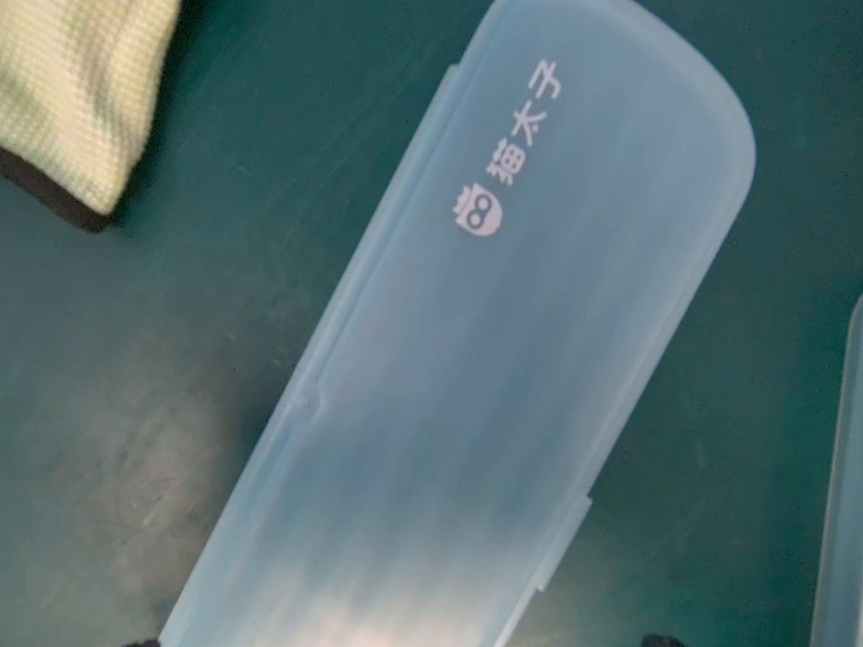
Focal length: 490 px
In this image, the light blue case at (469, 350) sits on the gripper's right.
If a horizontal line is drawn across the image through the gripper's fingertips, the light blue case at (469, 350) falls above it.
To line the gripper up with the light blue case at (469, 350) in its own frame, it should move 1.7 cm to the right and 3.7 cm up.
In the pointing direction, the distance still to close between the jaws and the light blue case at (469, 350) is 4.8 cm.
